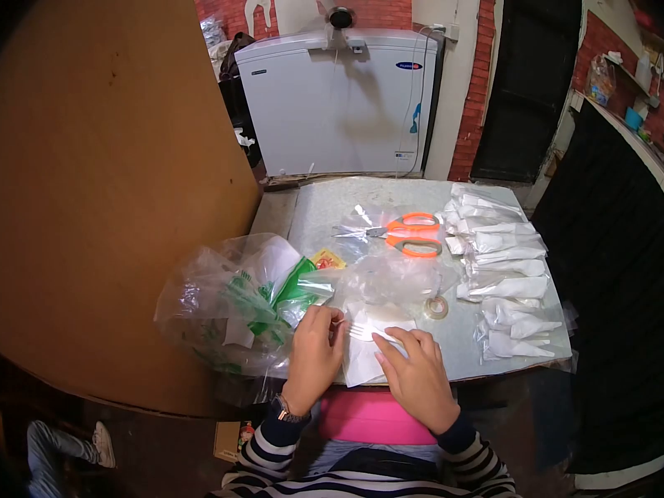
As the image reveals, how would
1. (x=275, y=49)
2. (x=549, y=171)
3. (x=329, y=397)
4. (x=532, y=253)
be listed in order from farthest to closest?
1. (x=549, y=171)
2. (x=275, y=49)
3. (x=329, y=397)
4. (x=532, y=253)

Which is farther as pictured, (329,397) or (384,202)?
(384,202)

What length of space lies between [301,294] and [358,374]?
150 mm

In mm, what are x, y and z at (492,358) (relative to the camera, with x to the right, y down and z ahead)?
(244, 167, 306)

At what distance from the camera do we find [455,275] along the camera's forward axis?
15.79 inches

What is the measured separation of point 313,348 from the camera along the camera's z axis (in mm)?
284

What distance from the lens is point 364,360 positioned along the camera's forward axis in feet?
1.100

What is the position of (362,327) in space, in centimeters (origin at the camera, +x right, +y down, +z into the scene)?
(4.6, 11.8, 36.8)

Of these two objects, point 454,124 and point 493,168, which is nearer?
point 454,124

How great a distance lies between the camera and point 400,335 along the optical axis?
31.8 cm

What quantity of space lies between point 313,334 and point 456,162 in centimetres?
107.7

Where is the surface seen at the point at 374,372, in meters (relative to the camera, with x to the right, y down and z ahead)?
(0.059, 0.172, 0.322)

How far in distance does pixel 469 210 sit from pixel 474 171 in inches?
34.27

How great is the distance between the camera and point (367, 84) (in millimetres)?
994

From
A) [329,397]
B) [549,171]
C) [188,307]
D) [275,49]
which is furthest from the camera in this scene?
[549,171]

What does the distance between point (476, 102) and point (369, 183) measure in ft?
2.253

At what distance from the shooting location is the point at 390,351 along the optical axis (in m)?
0.309

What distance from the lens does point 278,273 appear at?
15.04 inches

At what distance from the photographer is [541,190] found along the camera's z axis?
1030 mm

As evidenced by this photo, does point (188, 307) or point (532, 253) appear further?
point (532, 253)

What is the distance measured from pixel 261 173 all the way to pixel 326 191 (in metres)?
1.085

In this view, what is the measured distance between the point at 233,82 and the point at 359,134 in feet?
2.360

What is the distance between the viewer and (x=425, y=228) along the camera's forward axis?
1.516 ft
